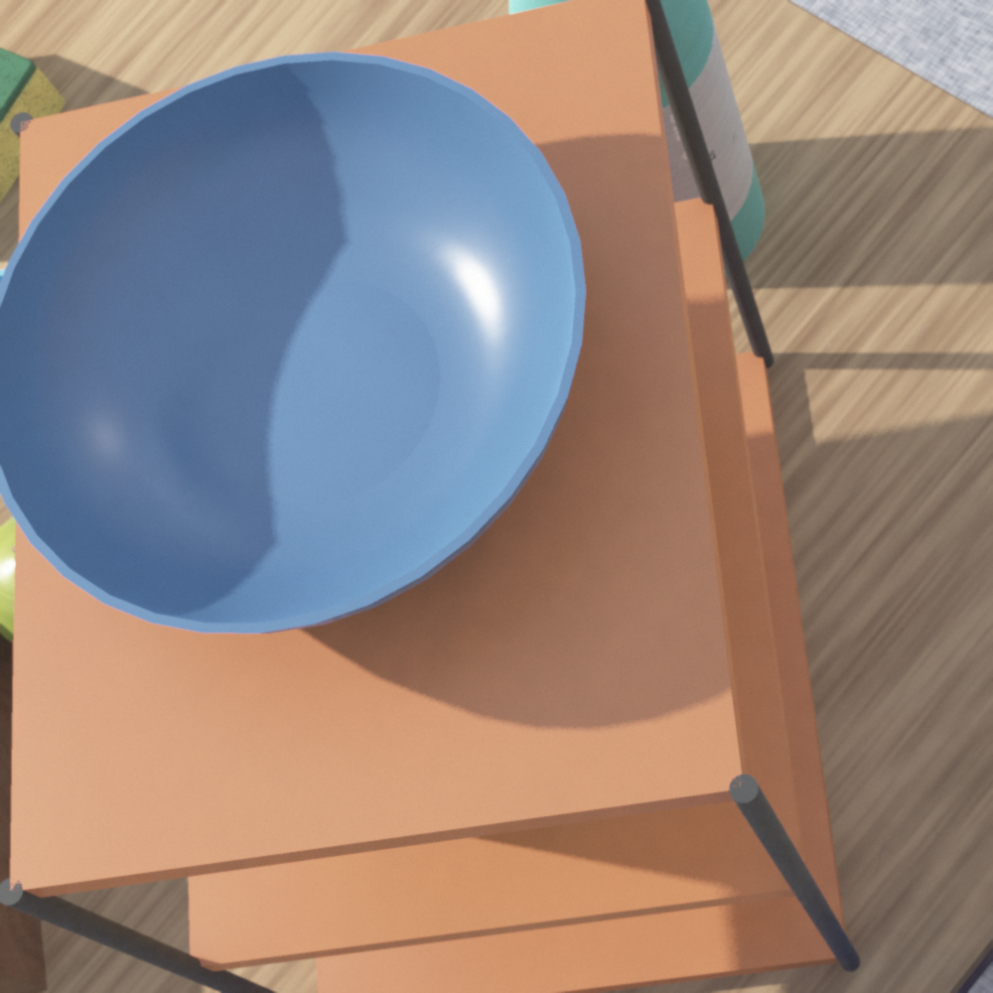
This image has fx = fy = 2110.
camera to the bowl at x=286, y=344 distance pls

roughly 67.1 centimetres

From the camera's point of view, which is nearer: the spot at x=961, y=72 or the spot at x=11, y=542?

the spot at x=11, y=542

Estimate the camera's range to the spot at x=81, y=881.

roughly 62.6 centimetres

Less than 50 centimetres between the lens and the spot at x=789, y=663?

no

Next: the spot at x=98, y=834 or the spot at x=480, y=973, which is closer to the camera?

the spot at x=98, y=834

